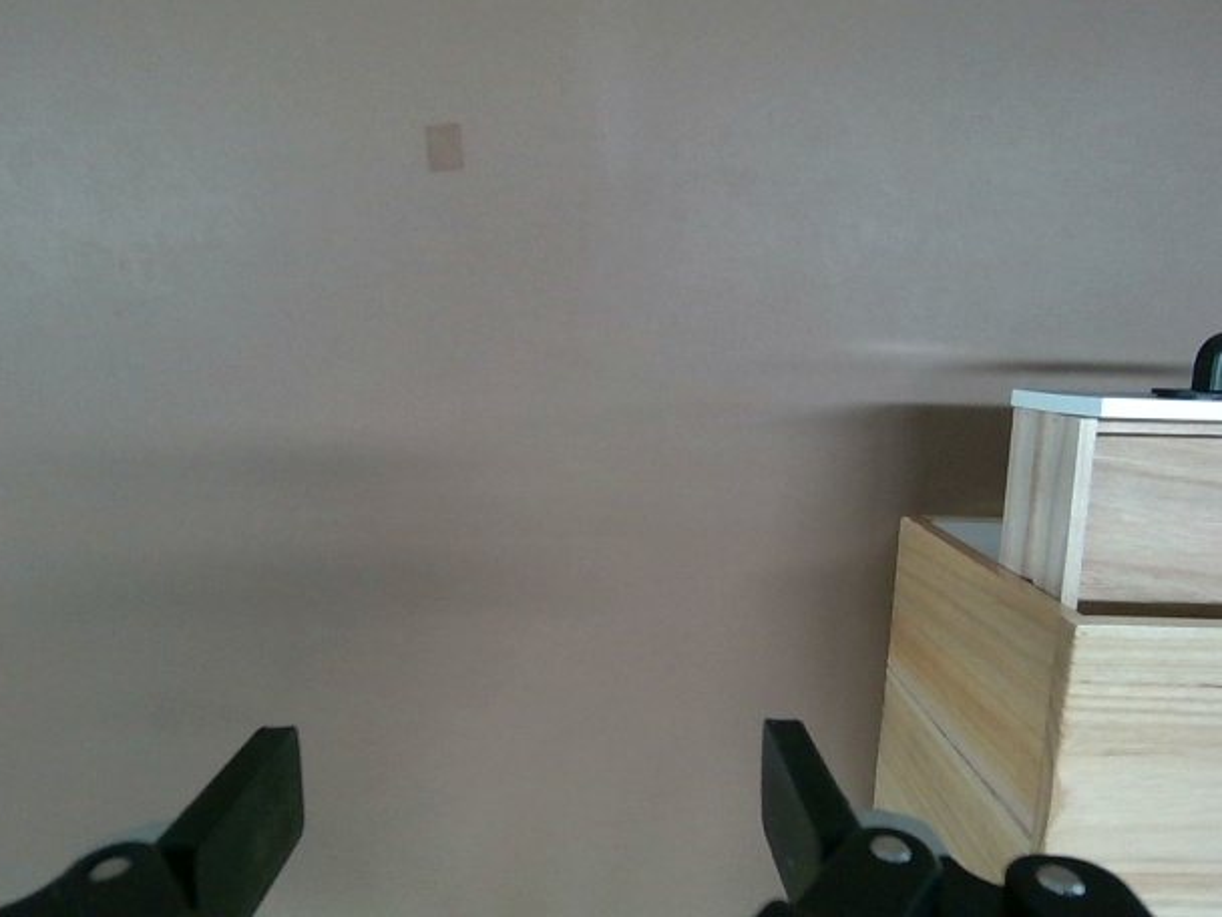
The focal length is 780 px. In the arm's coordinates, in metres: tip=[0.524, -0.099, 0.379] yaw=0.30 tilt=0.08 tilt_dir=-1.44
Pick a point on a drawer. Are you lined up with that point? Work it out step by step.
Drawer: pixel (1124, 497)
Spot straight below the gripper: (578, 439)
Offset right in the picture ≈ 0.302 m
Offset up in the picture ≈ -0.018 m
Picture right, in the arm's axes = (cos(yaw), sin(yaw)) = (cos(0.30), sin(0.30)) = (0.955, 0.296)
Picture up, in the arm's axes = (-sin(yaw), cos(yaw)) = (-0.296, 0.955)
Move = offset right × picture right + offset up × picture up = 0.302 × (0.955, 0.296) + (-0.018) × (-0.296, 0.955) = (0.294, 0.072) m
Target = tip + move = (0.524, -0.099) + (0.294, 0.072) = (0.818, -0.027) m
Distance to move = √(0.294² + 0.072²) = 0.303 m
Lined up (within 0.02 m)? 0.303 ≥ 0.02, so no
